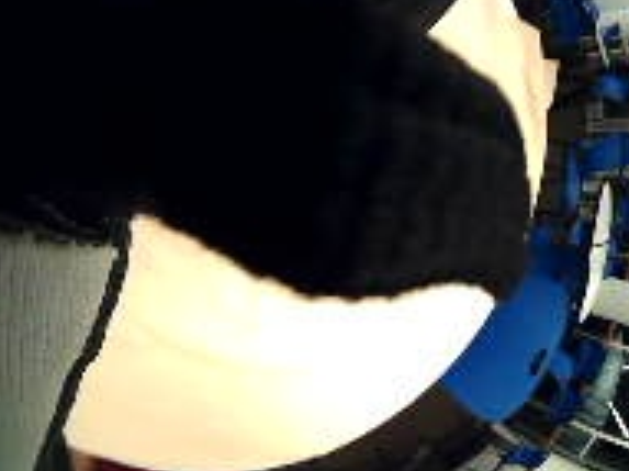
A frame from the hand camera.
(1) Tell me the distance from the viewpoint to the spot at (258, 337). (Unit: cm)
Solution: about 22.5 cm
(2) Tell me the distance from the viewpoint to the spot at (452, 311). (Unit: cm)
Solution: about 34.0 cm
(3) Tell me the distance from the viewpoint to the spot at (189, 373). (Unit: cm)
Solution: about 20.0 cm
